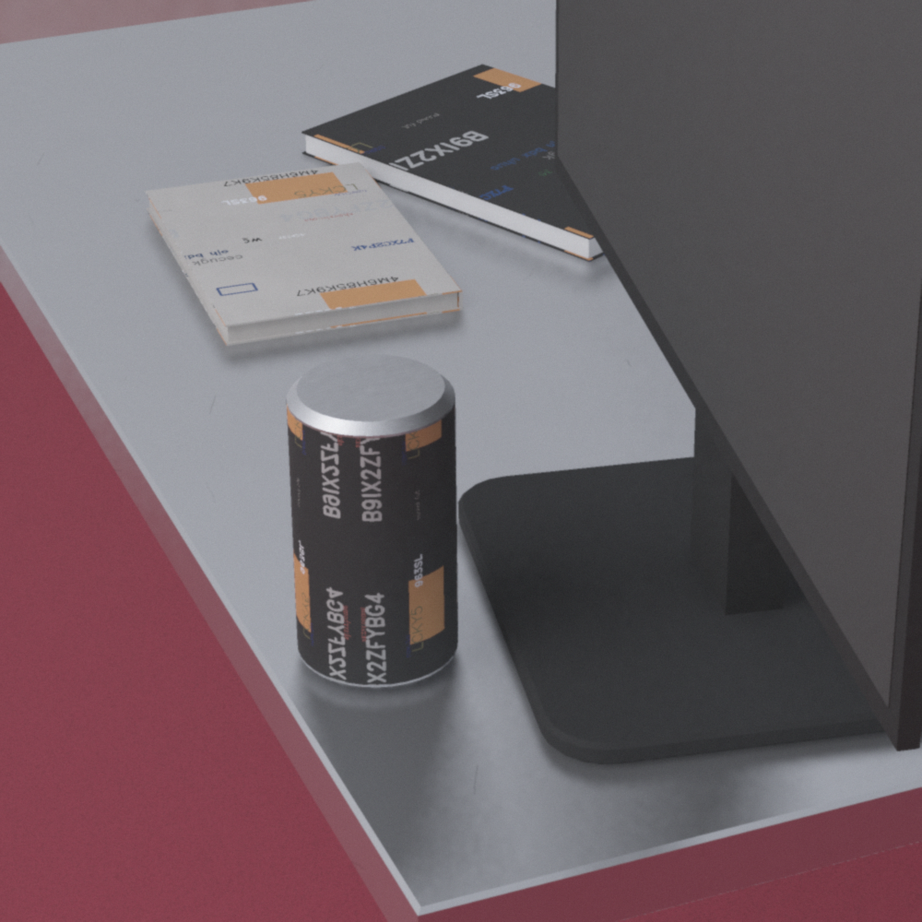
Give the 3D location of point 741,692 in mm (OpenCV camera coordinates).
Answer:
(111, 91, 1077)

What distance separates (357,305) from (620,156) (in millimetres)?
243

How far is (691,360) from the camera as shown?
1102mm

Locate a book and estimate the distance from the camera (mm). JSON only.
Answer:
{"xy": [300, 254], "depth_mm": 1447}

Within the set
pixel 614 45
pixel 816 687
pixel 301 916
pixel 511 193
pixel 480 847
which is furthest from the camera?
pixel 301 916

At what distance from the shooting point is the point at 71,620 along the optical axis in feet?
9.11

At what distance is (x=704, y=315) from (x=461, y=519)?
7.20 inches

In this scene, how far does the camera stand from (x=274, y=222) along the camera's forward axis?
4.869 feet

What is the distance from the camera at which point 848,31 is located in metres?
0.86

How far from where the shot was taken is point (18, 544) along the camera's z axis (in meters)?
2.91

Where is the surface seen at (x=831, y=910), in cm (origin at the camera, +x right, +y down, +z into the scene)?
(31.8, 38.6, 234.9)

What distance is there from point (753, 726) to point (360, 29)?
84.7 cm

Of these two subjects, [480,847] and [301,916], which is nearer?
[480,847]

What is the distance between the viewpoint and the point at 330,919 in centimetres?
234.4

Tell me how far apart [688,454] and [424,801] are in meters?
0.30

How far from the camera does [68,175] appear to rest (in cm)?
157.5

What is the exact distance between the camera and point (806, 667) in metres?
1.09
